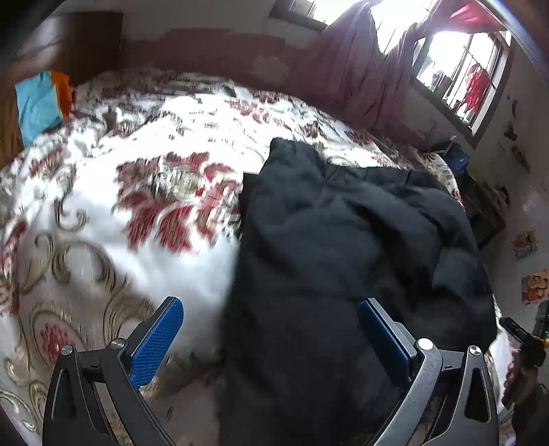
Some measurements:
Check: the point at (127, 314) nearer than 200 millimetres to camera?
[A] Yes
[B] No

[A]

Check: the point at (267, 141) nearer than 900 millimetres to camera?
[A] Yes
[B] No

[A]

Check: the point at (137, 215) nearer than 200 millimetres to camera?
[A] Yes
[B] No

[A]

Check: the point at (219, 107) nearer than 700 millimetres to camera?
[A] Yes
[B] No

[A]

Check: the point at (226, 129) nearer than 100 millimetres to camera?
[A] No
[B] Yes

[A]

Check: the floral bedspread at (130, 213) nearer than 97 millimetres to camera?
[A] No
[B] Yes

[A]

